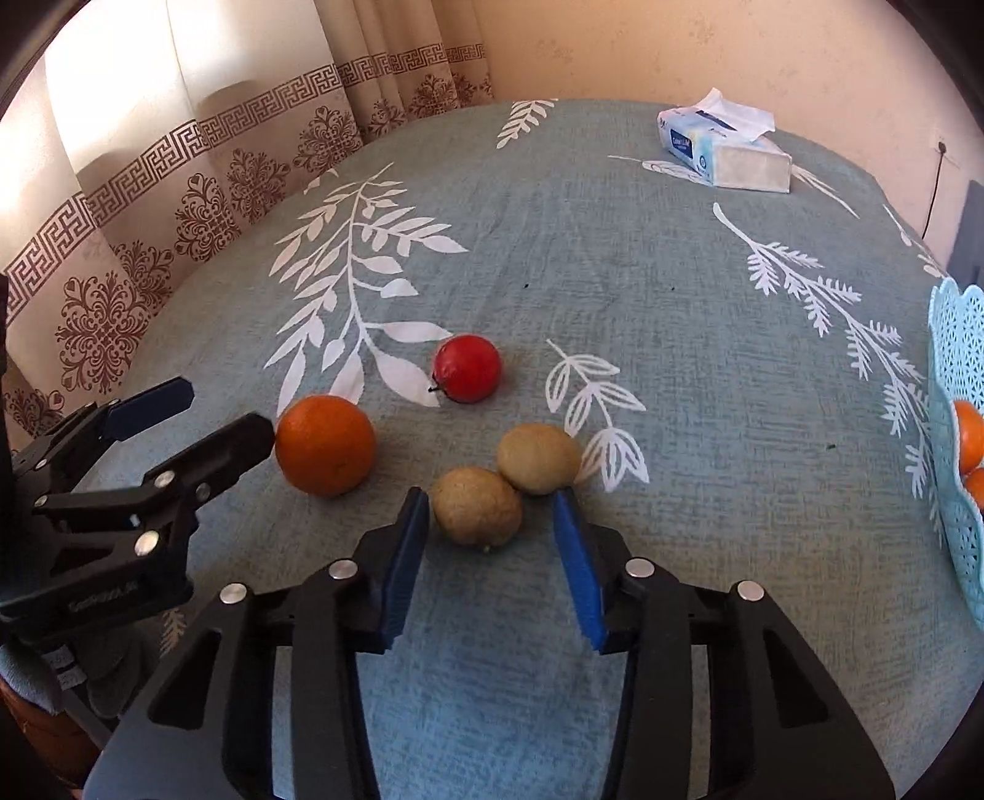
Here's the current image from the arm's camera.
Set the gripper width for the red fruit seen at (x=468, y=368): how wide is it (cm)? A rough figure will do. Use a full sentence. The physical width of the red fruit seen at (x=468, y=368) comes out to 3 centimetres.
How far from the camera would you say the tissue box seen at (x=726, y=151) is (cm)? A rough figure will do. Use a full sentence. In camera coordinates, the tissue box seen at (x=726, y=151) has a depth of 21 centimetres.
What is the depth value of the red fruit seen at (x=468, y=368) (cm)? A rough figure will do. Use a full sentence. The red fruit seen at (x=468, y=368) is at a depth of 15 centimetres.
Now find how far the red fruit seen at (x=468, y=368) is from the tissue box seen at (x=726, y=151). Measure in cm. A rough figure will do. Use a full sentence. The straight-line distance between the tissue box seen at (x=726, y=151) and the red fruit seen at (x=468, y=368) is 29 centimetres.
